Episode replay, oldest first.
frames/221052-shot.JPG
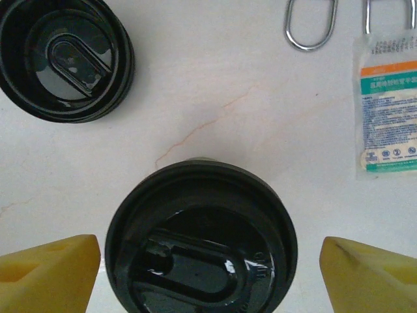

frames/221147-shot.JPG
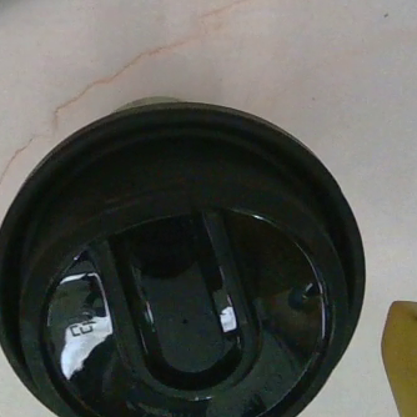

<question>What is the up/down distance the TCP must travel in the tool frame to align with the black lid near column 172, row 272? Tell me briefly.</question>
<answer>Target offset 0.6 centimetres up.</answer>
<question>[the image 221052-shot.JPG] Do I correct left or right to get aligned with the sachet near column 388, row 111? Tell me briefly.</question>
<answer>Right, as far as I can tell.</answer>
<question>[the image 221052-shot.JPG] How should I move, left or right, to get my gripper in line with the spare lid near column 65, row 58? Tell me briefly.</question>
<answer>Looks like left.</answer>
